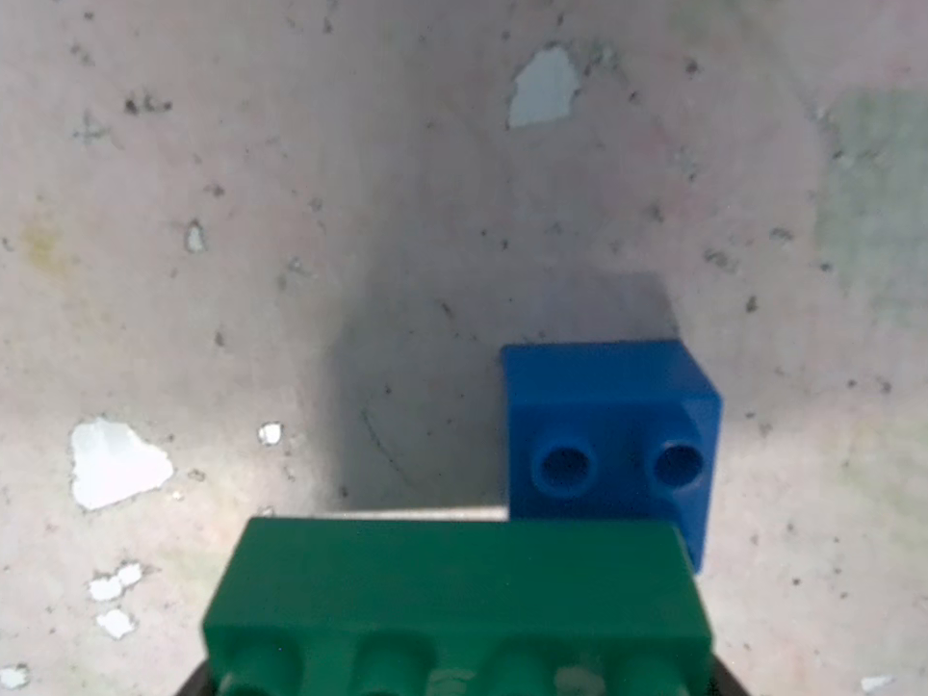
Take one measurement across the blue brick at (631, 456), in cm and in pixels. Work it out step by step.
Actual size ≈ 3.0 cm
Endpoints: (507, 456), (715, 456)
Size in pixels = 715 - 507 = 208 px
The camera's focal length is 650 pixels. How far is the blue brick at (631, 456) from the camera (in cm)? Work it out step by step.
Distance from the camera = focal length · actual size / size in pixels = 650 · 3.0 / 208 = 9.4 cm
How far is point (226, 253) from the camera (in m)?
0.108
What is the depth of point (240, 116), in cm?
10.0
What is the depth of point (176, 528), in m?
0.129
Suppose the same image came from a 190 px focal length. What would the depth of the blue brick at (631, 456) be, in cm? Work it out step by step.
Distance from the camera = focal length · actual size / size in pixels = 190 · 3.0 / 208 = 2.7 cm
